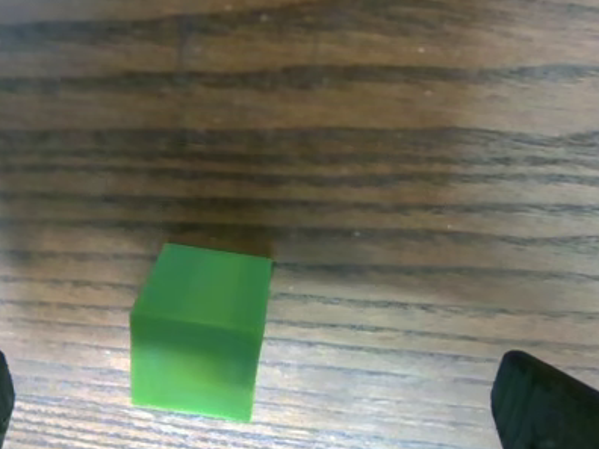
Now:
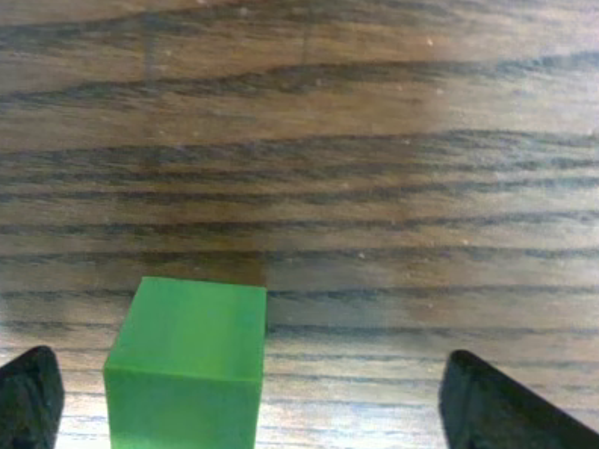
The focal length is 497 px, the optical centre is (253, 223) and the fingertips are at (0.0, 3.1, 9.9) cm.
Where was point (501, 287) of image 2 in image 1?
[478, 269]
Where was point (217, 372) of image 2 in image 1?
[226, 322]
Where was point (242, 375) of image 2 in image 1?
[246, 325]
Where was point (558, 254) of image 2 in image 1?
[529, 242]
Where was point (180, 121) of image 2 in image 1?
[205, 109]
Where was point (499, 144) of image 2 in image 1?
[479, 141]
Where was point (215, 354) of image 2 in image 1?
[224, 312]
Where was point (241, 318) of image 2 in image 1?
[248, 283]
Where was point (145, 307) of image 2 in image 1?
[165, 271]
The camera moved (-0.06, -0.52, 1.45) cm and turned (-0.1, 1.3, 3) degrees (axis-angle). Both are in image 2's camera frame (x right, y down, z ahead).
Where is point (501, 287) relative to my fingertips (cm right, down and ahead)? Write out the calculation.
Same point in image 1: (478, 269)
Lens distortion: small
Without the rotation = (478, 269) rotated by (0.1, -1.3, -3) degrees = (467, 256)
Disparity in x = 467 - 501 = -34 px
Pixels from centre = 467 - 253 = 214 px
Depth = (focal length * move right - pixels from centre * move ahead) / disparity = (497 * (-0.06) - 214 * 1.45) / (-34) = (-29.82 - 310.3) / (-34) = -340.12 / (-34) = 10.0 cm
Right of the camera = (x - centre x) * depth / focal length = (501 - 253) * 10.0 / 497 = 5.0 cm
Down from the camera = (y - centre y) * depth / focal length = (287 - 223) * 10.0 / 497 = 1.3 cm
From the fingertips = (right, down, depth) - fingertips = (5.0, 1.3, 10.0) - (0.0, 3.1, 9.9) = (5.0, -1.8, 0.1) cm
Between the fingers? maybe
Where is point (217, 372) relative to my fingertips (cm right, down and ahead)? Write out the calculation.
Same point in image 1: (226, 322)
Lens distortion: small
Without the rotation = (226, 322) rotated by (0.1, -1.3, -3) degrees = (220, 323)
Disparity in y = 323 - 372 = -49 px
Pixels from centre = 323 - 223 = 100 px
Depth = (focal length * move down - pixels from centre * move ahead) / disparity = (497 * (-0.52) - 100 * 1.45) / (-49) = (-258.44 - 145) / (-49) = -403.44 / (-49) = 8.2 cm
Right of the camera = (x - centre x) * depth / focal length = (217 - 253) * 8.2 / 497 = -0.6 cm
Down from the camera = (y - centre y) * depth / focal length = (372 - 223) * 8.2 / 497 = 2.5 cm
From the fingertips = (right, down, depth) - fingertips = (-0.6, 2.5, 8.2) - (0.0, 3.1, 9.9) = (-0.6, -0.6, -1.7) cm
Between the fingers? maybe
